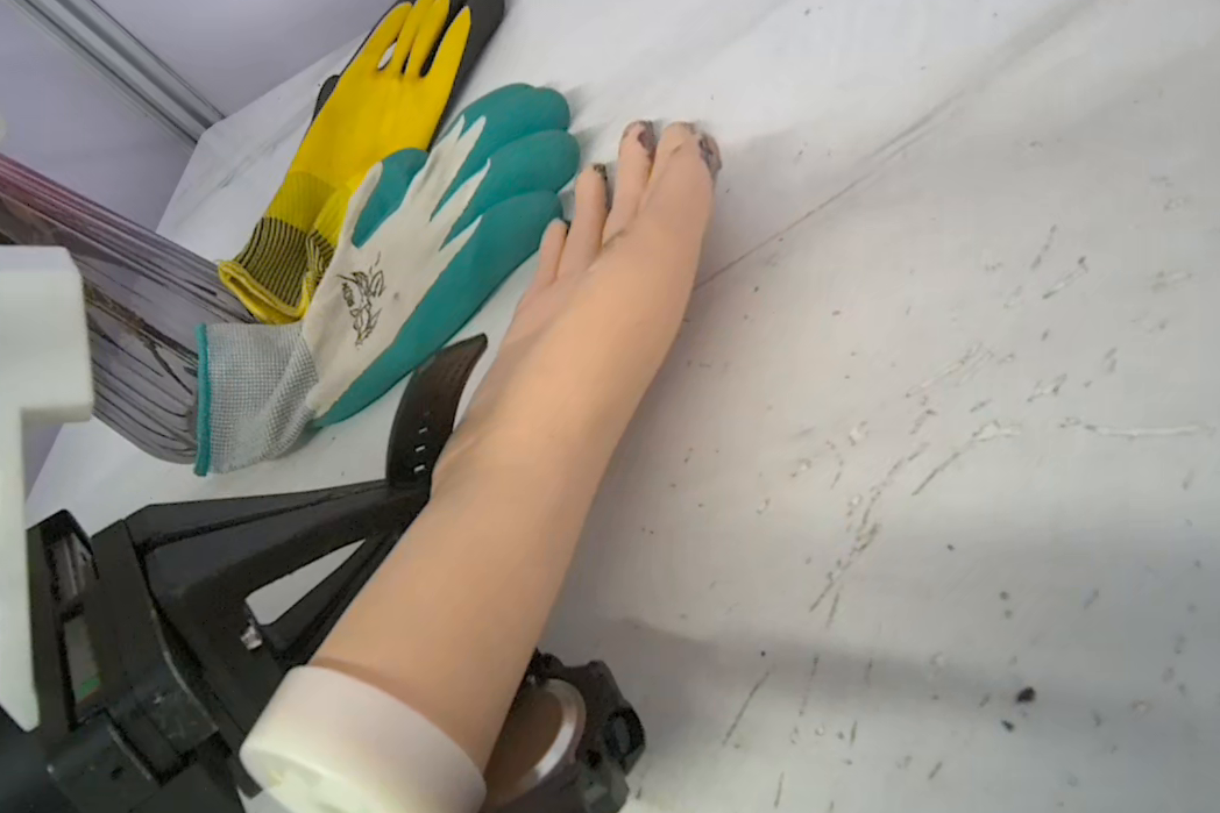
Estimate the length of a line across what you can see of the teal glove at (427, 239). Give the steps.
True size: about 22.2 cm
Endpoints: (198, 452), (569, 108)
Apparent size = sqrt((569 - 198)^2 + (452 - 108)^2) = 506 px
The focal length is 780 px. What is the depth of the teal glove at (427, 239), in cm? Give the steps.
Distance = focal length * true size / apparent size = 780 * 22.2 / 506 = 34.2 cm
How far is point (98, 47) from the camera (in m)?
0.681
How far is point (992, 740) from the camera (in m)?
0.160
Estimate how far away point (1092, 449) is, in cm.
16.9
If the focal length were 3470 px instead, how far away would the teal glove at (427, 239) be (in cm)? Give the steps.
Distance = focal length * true size / apparent size = 3470 * 22.2 / 506 = 152.2 cm
